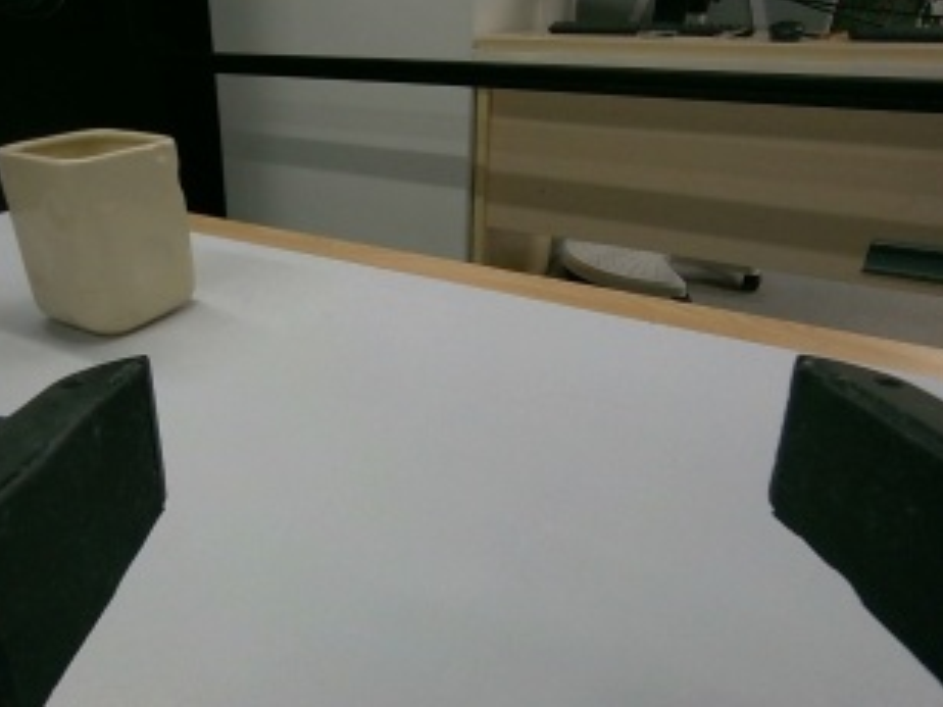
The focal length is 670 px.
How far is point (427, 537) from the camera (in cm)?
24.7
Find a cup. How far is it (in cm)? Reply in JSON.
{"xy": [87, 179], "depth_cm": 35.2}
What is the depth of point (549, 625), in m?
0.211
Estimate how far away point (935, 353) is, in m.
0.421
